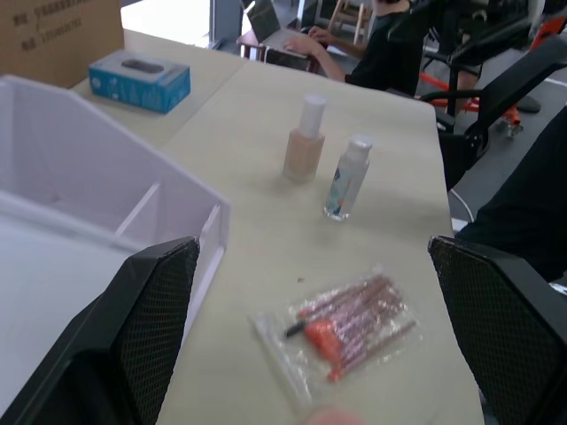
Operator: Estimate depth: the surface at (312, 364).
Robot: Somewhere near 275 millimeters.
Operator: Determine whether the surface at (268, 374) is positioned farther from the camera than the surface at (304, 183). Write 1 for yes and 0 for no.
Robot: 0
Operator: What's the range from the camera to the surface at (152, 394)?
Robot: That's 68 millimeters.
